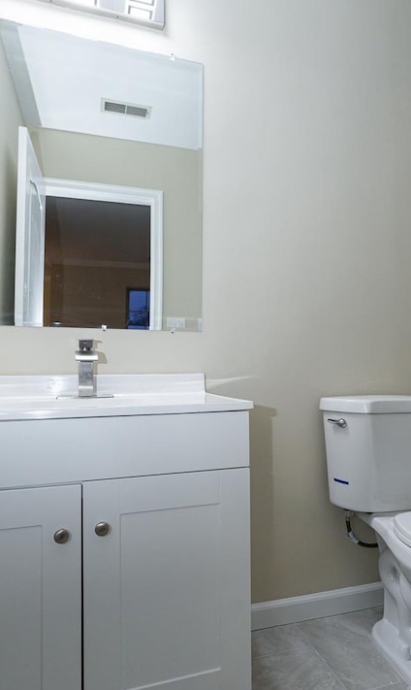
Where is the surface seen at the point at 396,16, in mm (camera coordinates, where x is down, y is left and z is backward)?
(-1267, -743, -1895)

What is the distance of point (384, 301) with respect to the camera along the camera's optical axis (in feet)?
6.09

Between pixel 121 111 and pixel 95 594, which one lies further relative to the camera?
pixel 121 111

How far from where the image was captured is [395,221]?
1.88 m

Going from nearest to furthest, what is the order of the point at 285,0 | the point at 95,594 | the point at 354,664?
the point at 95,594 → the point at 354,664 → the point at 285,0

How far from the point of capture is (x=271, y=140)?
1720 mm

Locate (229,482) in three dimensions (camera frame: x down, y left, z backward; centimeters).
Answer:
(33, -6, -119)

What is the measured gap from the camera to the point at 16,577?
103 centimetres

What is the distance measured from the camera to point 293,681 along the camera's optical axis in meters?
1.40

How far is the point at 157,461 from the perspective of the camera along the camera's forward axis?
1.13 m

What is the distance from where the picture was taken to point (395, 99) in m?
1.88

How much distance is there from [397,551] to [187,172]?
130 cm

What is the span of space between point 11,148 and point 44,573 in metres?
1.15

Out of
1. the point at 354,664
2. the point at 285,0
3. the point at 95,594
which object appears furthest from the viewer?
the point at 285,0

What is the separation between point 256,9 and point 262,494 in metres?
1.66

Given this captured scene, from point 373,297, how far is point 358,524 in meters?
0.83

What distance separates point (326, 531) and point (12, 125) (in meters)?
1.65

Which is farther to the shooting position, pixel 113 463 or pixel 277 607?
pixel 277 607

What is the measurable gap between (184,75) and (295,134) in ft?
1.38

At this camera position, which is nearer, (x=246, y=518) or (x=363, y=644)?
(x=246, y=518)

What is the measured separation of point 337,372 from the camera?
5.84 ft

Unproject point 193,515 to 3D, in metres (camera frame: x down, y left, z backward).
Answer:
(0.39, 0.03, -1.15)

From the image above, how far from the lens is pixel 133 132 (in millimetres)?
1590
